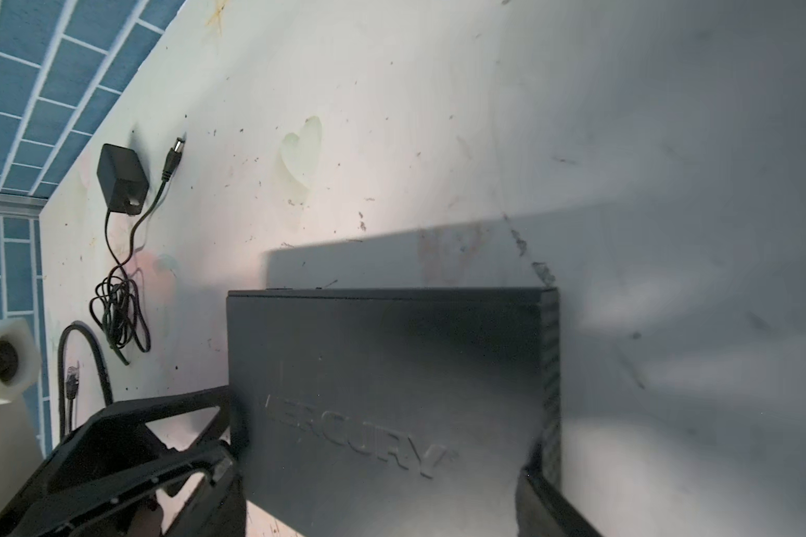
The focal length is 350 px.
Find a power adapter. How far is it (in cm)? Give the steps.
Location: (122, 177)
Opposite edges: (116, 212), (128, 148)
Span in pixels = √((128 − 116)² + (212 − 148)²) = 65 px
True span ≈ 5.7 cm
Distance from the camera = focal length × true span ÷ span in pixels = 350 × 5.7 ÷ 65 = 30.7 cm
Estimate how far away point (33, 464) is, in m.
0.174
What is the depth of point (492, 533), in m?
0.099
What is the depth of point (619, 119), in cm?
10.3
